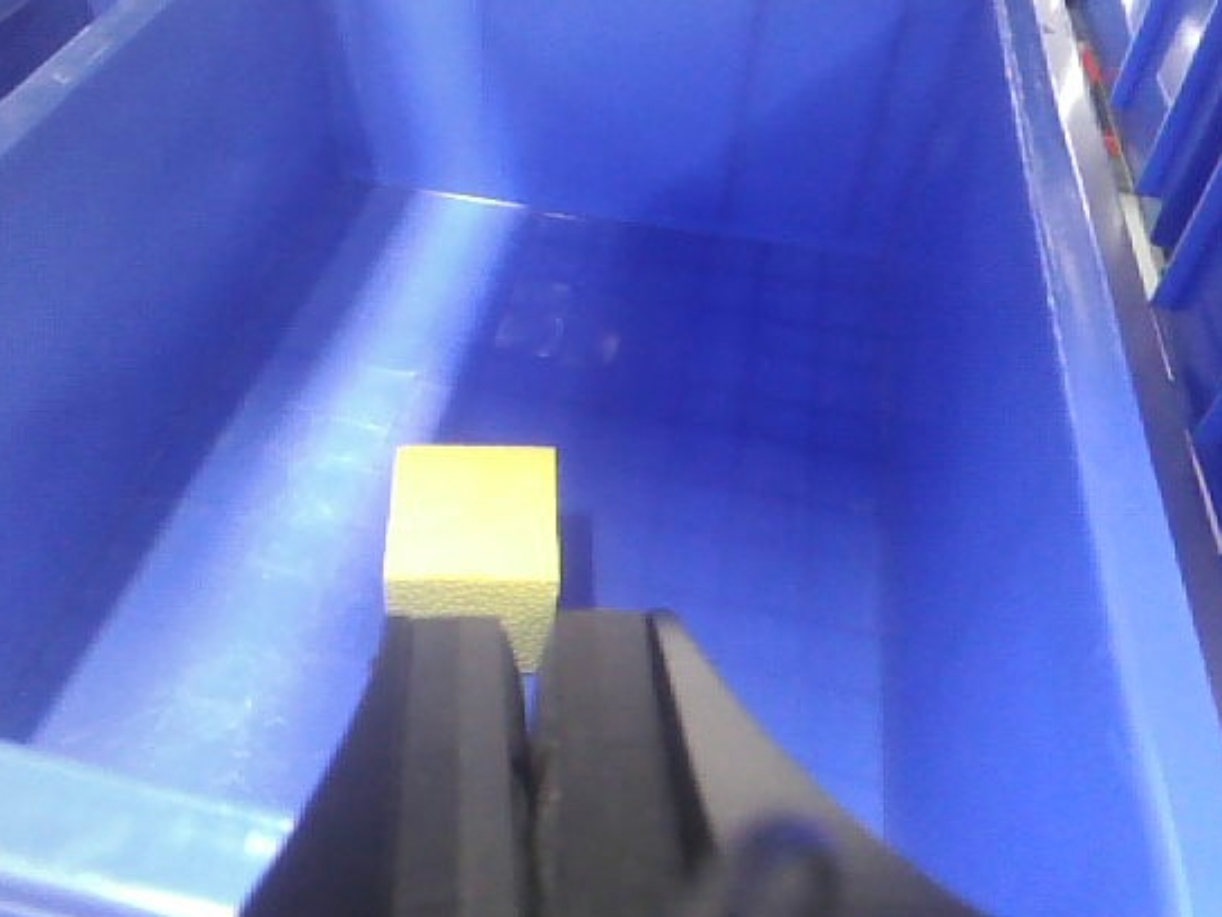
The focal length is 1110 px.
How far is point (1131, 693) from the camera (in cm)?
21.9
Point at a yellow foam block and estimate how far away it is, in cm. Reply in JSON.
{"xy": [469, 525], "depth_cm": 36.9}
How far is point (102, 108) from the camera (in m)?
0.39
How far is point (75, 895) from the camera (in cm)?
18.6
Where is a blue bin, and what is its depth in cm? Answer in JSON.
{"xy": [84, 335], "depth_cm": 39.6}
